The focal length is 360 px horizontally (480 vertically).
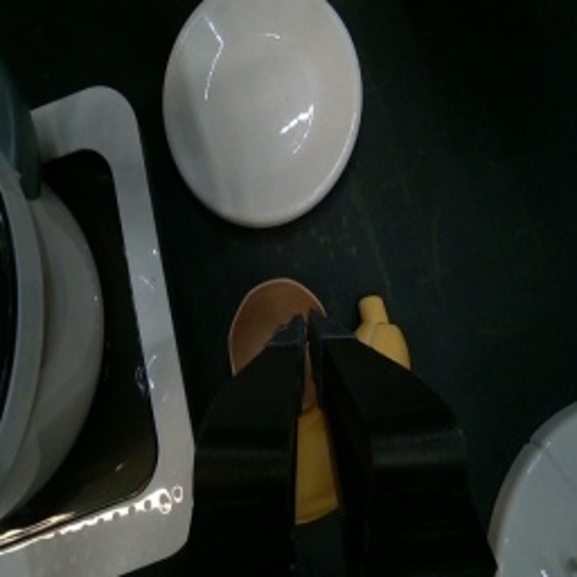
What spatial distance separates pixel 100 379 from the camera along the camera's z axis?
143 mm

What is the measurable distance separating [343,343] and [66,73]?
192 millimetres

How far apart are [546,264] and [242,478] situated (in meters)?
0.175

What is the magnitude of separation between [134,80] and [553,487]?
9.98 inches

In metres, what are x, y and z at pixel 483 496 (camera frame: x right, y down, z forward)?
(0.091, 0.072, 0.162)

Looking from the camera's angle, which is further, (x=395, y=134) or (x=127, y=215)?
(x=395, y=134)

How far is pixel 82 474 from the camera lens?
0.457 ft

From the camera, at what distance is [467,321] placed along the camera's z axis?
171 millimetres

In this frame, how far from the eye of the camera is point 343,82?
0.176 metres

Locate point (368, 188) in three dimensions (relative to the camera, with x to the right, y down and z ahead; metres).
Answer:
(0.041, -0.039, 0.181)

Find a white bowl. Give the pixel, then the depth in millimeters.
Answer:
(269, 102), 178 millimeters

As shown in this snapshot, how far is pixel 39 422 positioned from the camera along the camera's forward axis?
0.108m

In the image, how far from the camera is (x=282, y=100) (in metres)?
0.178

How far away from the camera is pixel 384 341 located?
15.5cm

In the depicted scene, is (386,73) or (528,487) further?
(386,73)

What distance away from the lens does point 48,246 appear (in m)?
0.112

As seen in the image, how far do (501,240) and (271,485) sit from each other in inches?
6.27

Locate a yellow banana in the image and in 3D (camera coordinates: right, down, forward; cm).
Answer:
(375, 336), at (3.8, 1.6, 15.6)

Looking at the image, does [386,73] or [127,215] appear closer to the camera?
[127,215]
